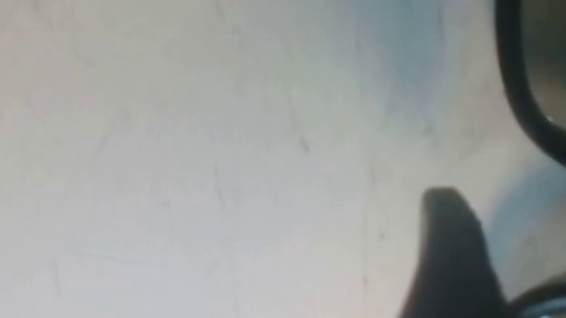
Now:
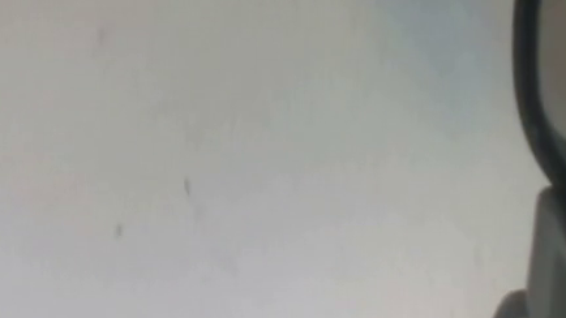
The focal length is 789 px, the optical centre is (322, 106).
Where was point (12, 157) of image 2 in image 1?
out of view
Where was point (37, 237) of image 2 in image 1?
out of view
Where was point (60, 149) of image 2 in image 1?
out of view
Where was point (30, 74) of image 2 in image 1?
out of view
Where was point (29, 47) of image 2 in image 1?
out of view
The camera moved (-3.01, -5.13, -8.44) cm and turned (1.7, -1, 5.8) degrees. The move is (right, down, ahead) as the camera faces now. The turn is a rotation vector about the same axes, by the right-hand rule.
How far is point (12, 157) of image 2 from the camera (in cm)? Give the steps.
In image 1: out of view, so can't triangulate
Estimated depth ~ 23.2 cm
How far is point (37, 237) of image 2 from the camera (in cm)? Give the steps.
In image 1: out of view, so can't triangulate
Estimated depth ~ 23.7 cm
